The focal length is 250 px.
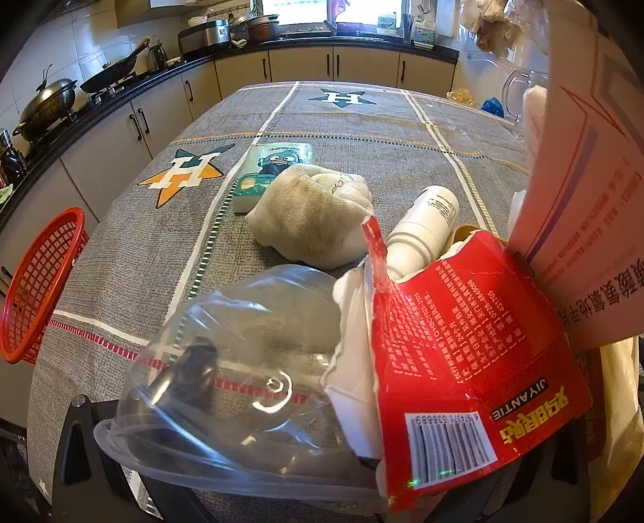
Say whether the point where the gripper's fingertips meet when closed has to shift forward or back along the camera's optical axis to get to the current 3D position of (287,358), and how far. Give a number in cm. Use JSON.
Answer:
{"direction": "back", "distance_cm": 2.8}

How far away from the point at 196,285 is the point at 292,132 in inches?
7.87

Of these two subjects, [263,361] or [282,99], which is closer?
[263,361]

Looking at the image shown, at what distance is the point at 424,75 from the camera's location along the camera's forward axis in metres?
1.00

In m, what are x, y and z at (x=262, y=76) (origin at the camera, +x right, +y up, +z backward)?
(-0.344, 1.140, -1.120)

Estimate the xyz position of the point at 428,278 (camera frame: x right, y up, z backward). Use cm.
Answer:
(4.1, -0.4, -8.7)

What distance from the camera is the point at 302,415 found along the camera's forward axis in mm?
89

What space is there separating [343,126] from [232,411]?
288 mm

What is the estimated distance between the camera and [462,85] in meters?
0.88

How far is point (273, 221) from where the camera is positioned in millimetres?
117

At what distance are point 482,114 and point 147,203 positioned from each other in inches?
23.21

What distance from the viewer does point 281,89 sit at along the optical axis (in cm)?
36.9

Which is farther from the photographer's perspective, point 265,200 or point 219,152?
point 219,152

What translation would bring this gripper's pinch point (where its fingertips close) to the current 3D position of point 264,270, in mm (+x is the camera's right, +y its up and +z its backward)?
(-31, 33, -7)

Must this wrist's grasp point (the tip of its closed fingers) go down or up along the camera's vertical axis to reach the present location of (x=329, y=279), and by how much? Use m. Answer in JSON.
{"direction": "up", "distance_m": 0.029}

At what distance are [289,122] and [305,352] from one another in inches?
10.64

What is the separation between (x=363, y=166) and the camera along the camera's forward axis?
0.20 m

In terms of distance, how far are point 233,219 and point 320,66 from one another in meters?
1.43

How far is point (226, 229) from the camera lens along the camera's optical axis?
15.6cm

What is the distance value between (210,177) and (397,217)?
0.16 metres

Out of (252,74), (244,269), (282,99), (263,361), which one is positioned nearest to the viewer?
(263,361)

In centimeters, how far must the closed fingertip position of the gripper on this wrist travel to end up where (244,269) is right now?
5.5

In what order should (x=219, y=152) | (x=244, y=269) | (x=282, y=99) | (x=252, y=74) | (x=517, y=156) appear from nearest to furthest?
(x=244, y=269) → (x=219, y=152) → (x=517, y=156) → (x=282, y=99) → (x=252, y=74)

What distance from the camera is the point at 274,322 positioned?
0.11 meters

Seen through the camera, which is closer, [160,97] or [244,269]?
[244,269]

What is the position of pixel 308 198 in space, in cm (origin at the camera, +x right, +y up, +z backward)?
(-0.5, 3.0, -10.3)

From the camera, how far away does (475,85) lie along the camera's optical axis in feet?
2.49
